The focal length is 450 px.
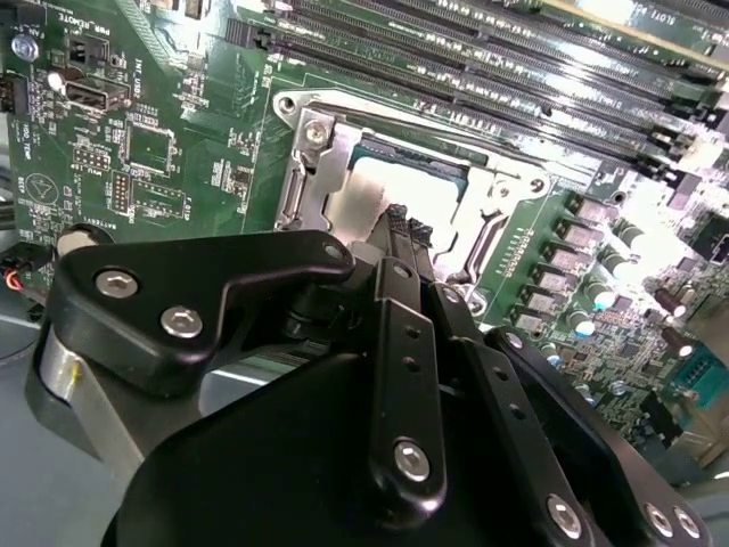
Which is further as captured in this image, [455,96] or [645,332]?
[645,332]

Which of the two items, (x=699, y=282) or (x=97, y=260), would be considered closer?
(x=97, y=260)

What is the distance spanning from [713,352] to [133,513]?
0.207 m

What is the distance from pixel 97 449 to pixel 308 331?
4.9cm

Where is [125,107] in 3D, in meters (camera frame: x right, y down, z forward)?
(-0.083, -0.057, 0.157)

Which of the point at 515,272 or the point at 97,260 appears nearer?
the point at 97,260

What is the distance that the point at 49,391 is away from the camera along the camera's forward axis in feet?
0.251

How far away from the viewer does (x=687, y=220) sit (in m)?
0.171

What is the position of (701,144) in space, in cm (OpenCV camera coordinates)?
(10.8, -4.1, 14.2)

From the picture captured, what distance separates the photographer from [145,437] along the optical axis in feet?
0.210

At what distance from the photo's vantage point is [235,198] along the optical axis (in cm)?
17.2

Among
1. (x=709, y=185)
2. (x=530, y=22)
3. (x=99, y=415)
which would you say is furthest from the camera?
(x=709, y=185)

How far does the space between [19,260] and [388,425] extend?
0.582 ft

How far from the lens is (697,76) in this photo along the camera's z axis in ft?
0.470

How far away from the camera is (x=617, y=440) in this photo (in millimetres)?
93

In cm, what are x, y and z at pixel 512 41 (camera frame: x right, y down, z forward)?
(4.7, -7.3, 14.2)

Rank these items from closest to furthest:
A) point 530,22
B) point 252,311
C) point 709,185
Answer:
point 252,311 < point 530,22 < point 709,185

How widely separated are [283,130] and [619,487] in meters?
0.140

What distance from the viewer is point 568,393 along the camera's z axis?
106mm

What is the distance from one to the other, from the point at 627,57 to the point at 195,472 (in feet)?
0.542

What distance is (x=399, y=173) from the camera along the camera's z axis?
158 mm

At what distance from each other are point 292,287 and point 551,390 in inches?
2.53

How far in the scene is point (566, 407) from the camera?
10.0cm
